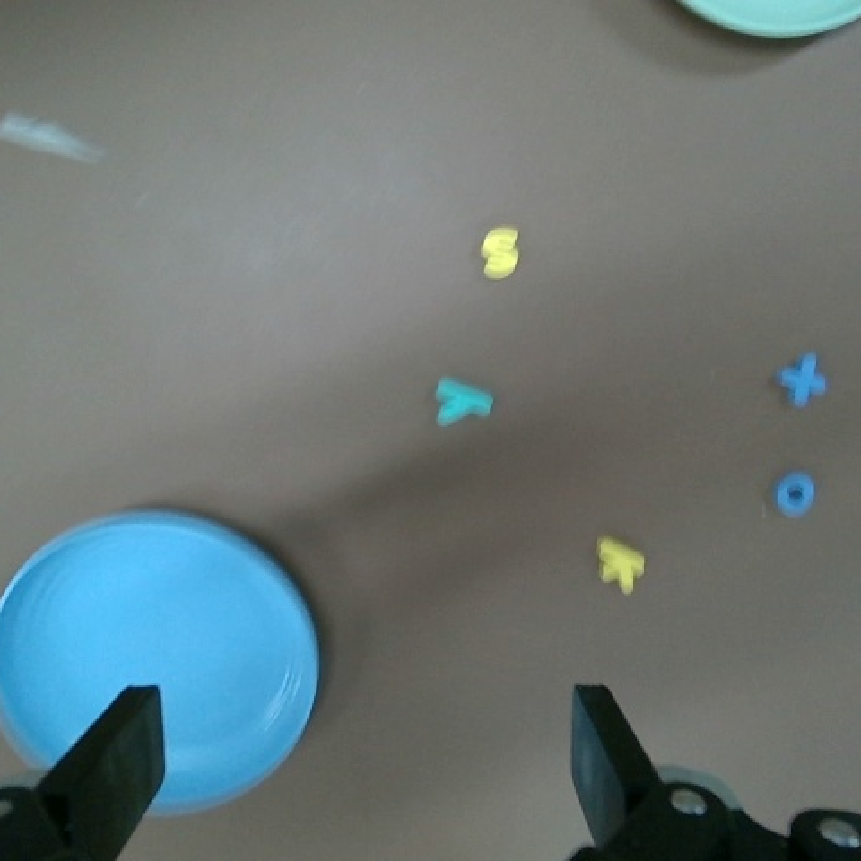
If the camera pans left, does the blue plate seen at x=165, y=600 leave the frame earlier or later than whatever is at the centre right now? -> later
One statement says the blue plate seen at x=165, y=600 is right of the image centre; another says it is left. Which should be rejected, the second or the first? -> the first
